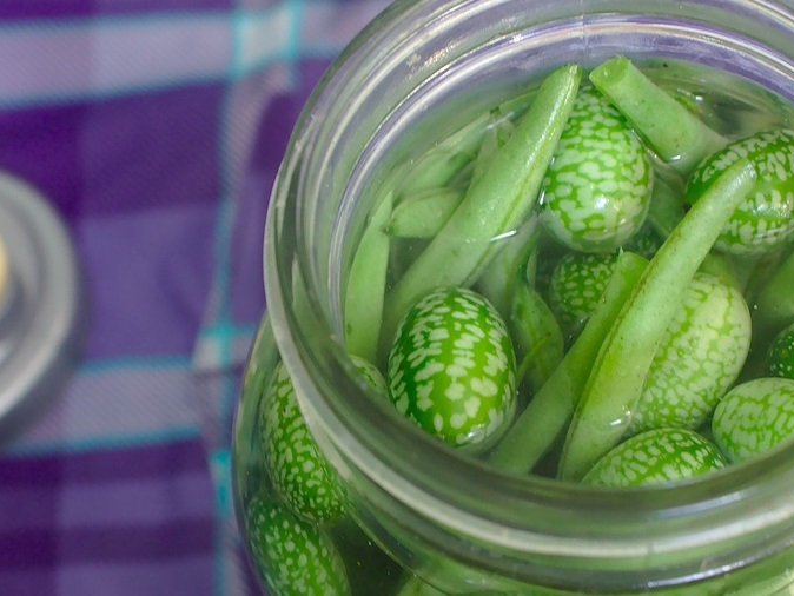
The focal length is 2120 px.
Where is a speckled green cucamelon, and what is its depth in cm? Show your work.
Location: (303, 451)
Endpoints: (285, 369), (305, 518)
Span in pixels = sqrt((305 - 285)^2 + (518 - 369)^2) = 150 px
Actual span ≈ 2.1 cm
Distance = focal length * actual span / span in pixels = 2120 * 2.1 / 150 = 29.7 cm
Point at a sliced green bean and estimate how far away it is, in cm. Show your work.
Location: (647, 325)
Endpoints: (562, 476), (740, 163)
Span in pixels = sqrt((740 - 562)^2 + (476 - 163)^2) = 360 px
Actual span ≈ 4.7 cm
Distance = focal length * actual span / span in pixels = 2120 * 4.7 / 360 = 27.7 cm
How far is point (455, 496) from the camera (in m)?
0.255
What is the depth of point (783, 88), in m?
0.305
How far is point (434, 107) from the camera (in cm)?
30.8
